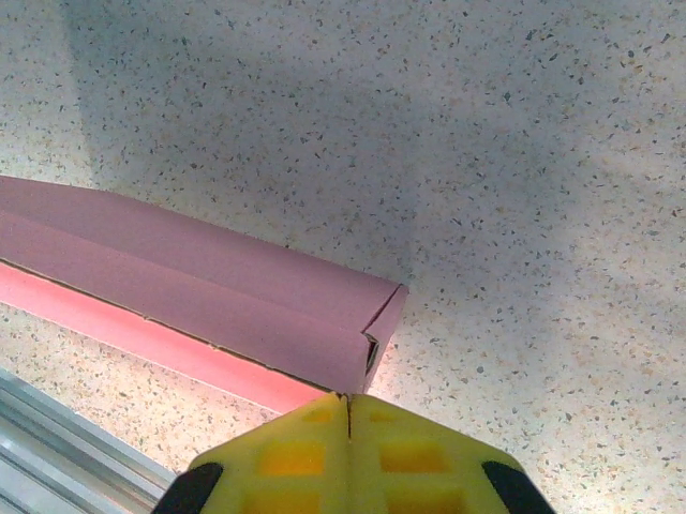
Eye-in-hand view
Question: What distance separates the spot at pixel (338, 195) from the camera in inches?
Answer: The camera is 9.3 inches from the spot at pixel (338, 195).

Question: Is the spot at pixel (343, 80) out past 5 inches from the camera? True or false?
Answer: true

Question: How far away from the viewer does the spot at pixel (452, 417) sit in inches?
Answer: The camera is 9.1 inches from the spot at pixel (452, 417).

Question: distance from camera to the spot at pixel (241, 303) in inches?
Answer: Looks like 4.8 inches.

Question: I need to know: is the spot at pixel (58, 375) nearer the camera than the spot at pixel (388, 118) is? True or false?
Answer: false

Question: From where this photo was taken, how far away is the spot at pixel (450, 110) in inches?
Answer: Roughly 8.7 inches.

